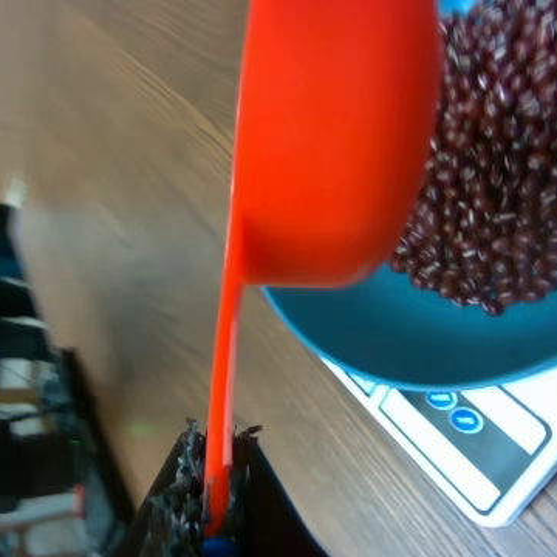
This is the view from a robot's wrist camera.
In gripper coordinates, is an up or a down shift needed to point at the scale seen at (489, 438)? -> In the gripper's frame, the vertical direction toward the scale seen at (489, 438) is down.
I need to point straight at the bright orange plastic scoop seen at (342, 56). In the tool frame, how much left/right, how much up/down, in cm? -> You'd move 2.0 cm to the right and 7.0 cm up.
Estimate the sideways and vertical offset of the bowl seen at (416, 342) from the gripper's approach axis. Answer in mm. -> The in-plane displacement from the gripper axis to the bowl seen at (416, 342) amounts to 67 mm to the right and 25 mm down.
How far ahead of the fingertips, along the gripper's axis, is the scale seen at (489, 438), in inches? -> The scale seen at (489, 438): 3.6 in.
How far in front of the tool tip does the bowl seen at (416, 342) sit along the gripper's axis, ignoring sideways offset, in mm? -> About 82 mm, forward only.
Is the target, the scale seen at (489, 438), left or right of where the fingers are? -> The answer is right.
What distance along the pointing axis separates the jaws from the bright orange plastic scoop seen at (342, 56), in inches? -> 1.0 in or so.
